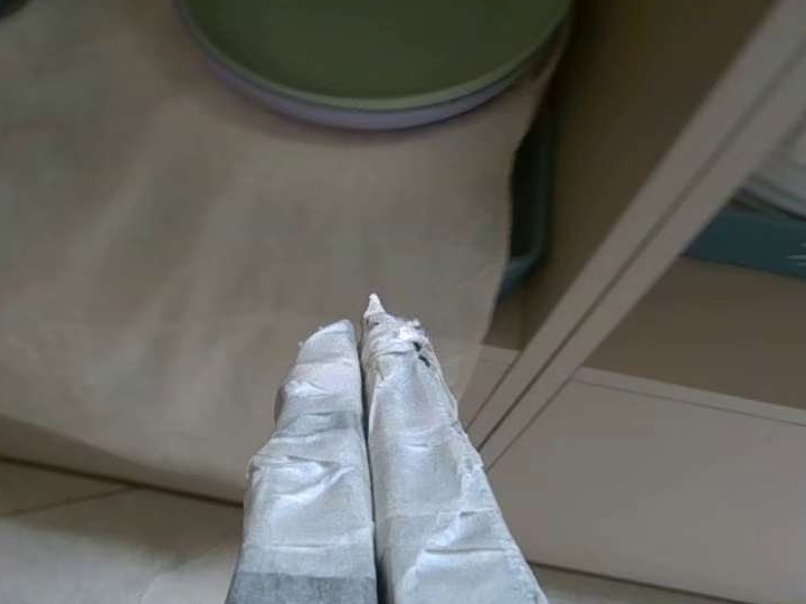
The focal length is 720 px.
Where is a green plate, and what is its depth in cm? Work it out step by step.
Pixel: (364, 27)
Endpoints: (199, 40), (544, 40)
Size in pixels = 544 − 199 = 345 px
True size ≈ 16.3 cm
Distance from the camera = focal length × true size / size in pixels = 720 × 16.3 / 345 = 34.0 cm
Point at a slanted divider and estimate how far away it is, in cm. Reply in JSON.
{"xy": [655, 230], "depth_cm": 29.1}
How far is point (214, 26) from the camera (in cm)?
35.8
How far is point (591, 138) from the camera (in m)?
0.33
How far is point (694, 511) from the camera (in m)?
0.55
